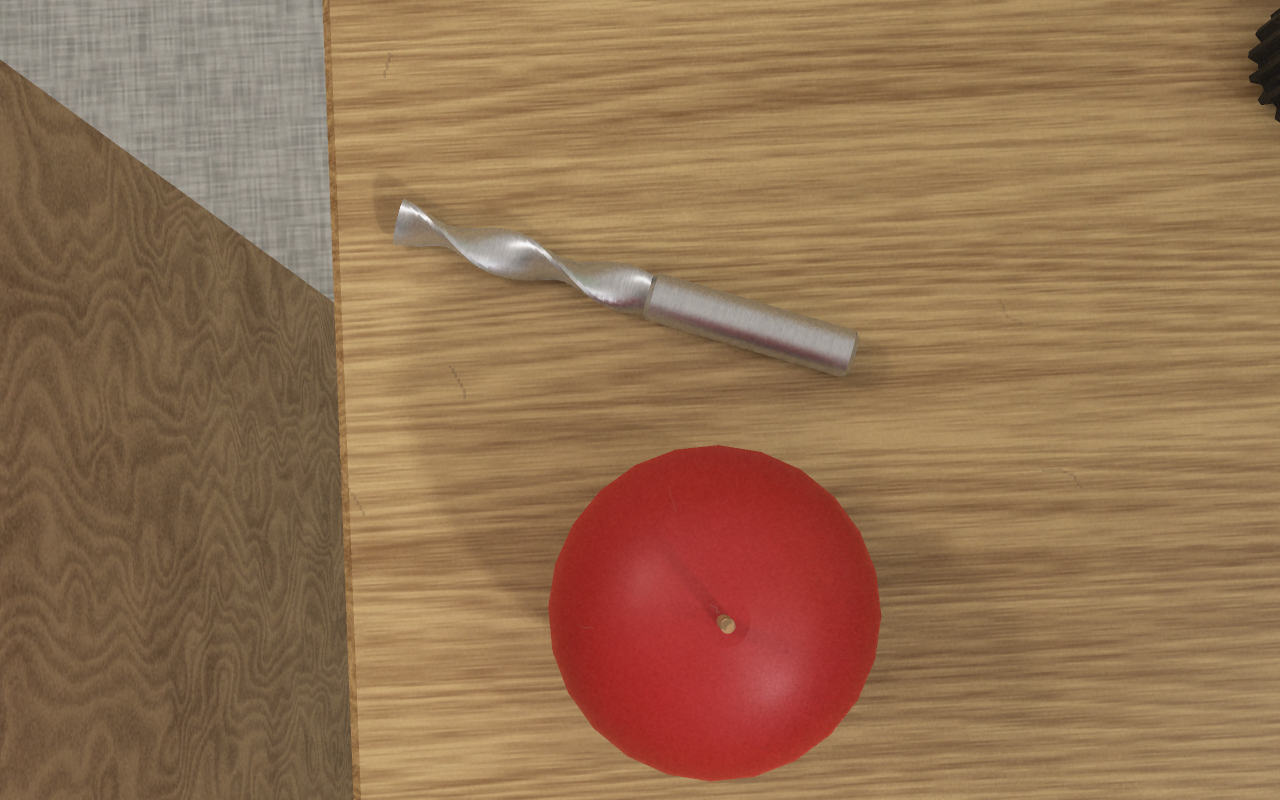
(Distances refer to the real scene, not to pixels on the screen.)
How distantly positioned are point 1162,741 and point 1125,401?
73 millimetres

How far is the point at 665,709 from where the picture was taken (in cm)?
24.6

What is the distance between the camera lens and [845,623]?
0.25 meters

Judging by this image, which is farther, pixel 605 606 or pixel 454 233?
pixel 454 233

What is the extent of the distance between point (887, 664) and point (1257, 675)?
0.260 ft

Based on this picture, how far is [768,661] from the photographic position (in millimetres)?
244

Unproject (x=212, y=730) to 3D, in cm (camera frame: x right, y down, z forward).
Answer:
(-24.0, 18.6, 79.2)

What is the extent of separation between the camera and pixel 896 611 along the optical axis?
302mm

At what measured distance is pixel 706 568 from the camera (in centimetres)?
24.5

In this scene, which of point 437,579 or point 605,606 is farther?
point 437,579

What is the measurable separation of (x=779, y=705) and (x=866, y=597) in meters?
0.03

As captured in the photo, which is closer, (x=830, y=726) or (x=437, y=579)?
(x=830, y=726)

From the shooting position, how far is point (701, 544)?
0.808 ft

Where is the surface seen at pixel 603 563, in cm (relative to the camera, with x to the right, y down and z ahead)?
(-0.7, 2.9, 25.2)

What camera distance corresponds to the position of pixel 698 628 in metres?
0.24

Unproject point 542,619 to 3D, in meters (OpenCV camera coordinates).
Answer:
(-0.021, 0.047, 0.301)

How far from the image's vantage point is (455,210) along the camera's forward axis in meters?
0.31

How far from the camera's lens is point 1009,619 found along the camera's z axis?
30.2 centimetres

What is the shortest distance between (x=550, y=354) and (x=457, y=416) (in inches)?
0.95

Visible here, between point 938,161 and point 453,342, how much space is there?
0.372 ft

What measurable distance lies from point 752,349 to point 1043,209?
72 millimetres
